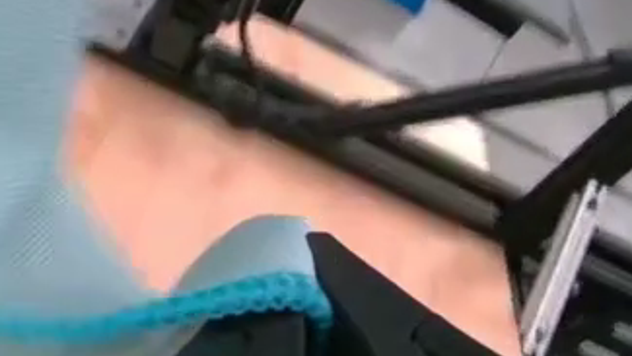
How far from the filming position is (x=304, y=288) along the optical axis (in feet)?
0.268

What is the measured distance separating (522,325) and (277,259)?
1.674 ft

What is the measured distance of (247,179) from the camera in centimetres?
50.4

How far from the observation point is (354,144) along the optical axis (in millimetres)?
580

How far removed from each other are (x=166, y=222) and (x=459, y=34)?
9.275ft

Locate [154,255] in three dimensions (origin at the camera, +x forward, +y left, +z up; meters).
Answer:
(0.412, 0.108, -0.052)

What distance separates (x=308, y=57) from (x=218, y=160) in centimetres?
21.1

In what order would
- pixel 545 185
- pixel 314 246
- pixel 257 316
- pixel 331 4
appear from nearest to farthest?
pixel 257 316 → pixel 314 246 → pixel 545 185 → pixel 331 4

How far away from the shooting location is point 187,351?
0.065m

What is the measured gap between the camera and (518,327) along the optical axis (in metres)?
0.555

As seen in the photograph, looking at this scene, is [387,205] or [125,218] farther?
[387,205]

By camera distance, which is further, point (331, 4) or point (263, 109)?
point (331, 4)

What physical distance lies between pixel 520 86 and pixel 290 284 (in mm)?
464

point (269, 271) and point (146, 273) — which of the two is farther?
point (146, 273)

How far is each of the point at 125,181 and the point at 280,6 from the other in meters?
0.657

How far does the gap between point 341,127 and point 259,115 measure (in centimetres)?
7.1

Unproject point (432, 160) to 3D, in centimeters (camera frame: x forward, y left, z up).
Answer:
(62.6, -11.1, 1.7)

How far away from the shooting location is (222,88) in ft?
1.758

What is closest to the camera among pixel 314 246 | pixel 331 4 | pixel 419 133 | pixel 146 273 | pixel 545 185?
pixel 314 246

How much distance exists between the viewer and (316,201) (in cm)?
52.7

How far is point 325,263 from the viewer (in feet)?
0.307

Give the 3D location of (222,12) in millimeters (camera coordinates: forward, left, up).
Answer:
(491, 75, 131)

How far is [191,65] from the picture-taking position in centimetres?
53.0
